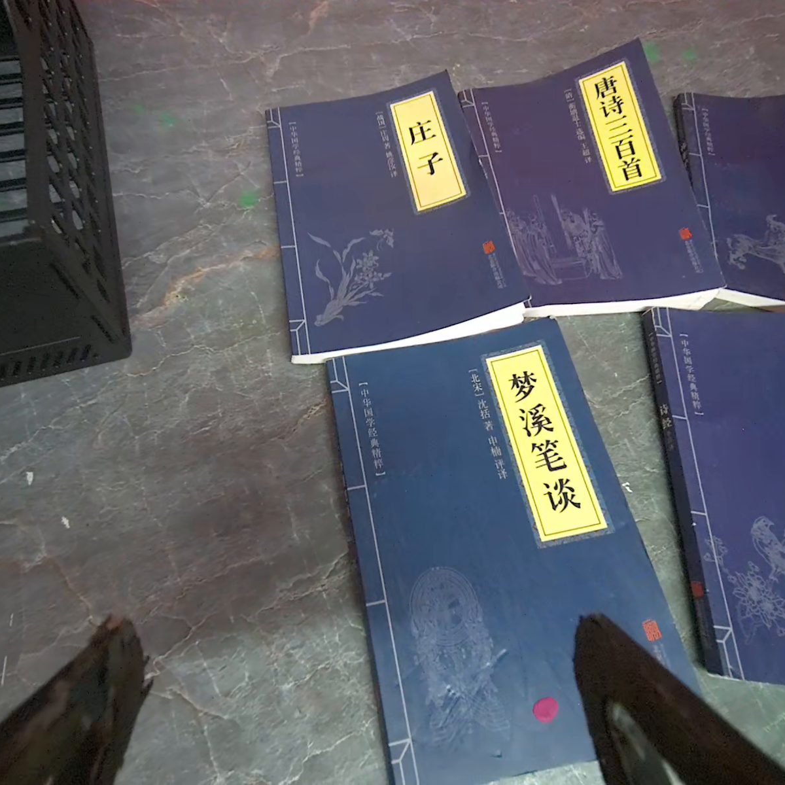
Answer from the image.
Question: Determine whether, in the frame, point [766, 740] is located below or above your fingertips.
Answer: below

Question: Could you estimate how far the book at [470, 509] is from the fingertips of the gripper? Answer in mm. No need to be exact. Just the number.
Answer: 133

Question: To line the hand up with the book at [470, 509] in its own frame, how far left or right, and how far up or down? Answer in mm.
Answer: right: 55, down: 59

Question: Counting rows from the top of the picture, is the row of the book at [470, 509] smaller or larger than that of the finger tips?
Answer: smaller

